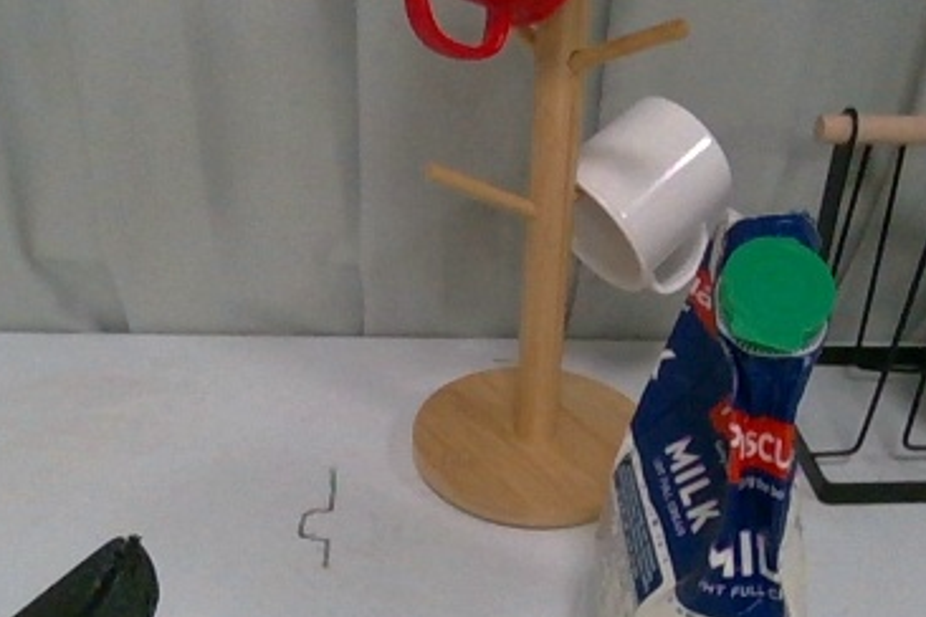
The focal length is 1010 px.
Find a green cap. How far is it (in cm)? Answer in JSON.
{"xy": [775, 294], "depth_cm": 26.9}
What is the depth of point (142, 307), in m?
0.607
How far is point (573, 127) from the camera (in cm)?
43.0
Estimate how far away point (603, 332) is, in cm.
62.6
